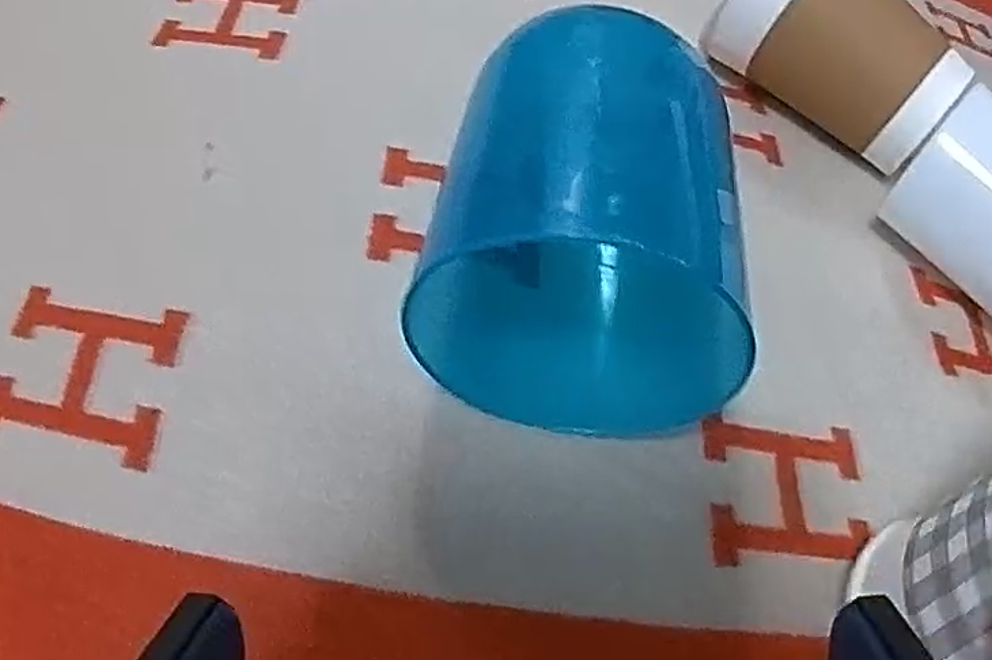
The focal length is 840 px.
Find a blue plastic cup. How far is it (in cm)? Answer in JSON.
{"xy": [579, 294], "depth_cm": 21.2}
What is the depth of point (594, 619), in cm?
17.1
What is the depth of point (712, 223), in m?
0.164
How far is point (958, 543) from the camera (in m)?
0.158
